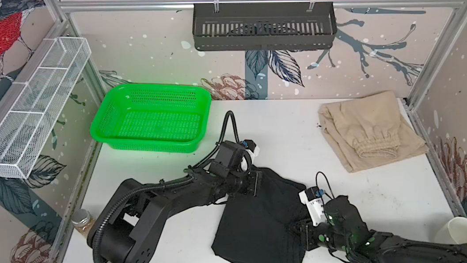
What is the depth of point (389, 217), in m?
0.950
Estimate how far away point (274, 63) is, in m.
1.145
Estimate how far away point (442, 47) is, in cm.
104.9
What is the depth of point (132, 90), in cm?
116.9
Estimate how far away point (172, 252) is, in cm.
87.7
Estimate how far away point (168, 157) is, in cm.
108.1
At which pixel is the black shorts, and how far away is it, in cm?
(262, 233), 87.9 cm
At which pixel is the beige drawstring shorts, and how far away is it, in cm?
(365, 131), 107.7 cm
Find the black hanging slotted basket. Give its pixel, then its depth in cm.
(234, 26), 107.4 cm
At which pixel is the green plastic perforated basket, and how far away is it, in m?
(146, 117), 1.190 m
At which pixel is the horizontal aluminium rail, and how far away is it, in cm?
(373, 0), 92.2 cm
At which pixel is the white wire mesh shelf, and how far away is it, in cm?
(11, 152), 70.4 cm
